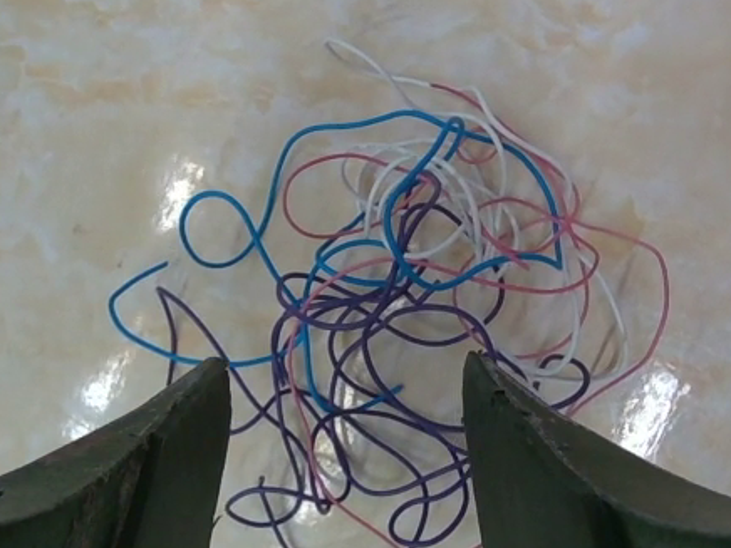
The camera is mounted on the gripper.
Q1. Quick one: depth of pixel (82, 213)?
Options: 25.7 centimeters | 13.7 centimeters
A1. 25.7 centimeters

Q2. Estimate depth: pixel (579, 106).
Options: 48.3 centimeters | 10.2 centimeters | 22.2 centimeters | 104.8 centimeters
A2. 22.2 centimeters

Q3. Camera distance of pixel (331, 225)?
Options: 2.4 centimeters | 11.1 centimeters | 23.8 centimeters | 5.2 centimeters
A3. 23.8 centimeters

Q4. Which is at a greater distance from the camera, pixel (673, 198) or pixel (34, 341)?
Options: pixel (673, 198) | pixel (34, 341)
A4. pixel (34, 341)

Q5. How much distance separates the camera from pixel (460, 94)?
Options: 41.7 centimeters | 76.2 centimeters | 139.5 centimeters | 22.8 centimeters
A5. 22.8 centimeters

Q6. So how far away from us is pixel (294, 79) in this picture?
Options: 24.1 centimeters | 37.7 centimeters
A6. 24.1 centimeters

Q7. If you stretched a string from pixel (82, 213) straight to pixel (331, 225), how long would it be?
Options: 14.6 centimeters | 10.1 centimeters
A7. 10.1 centimeters

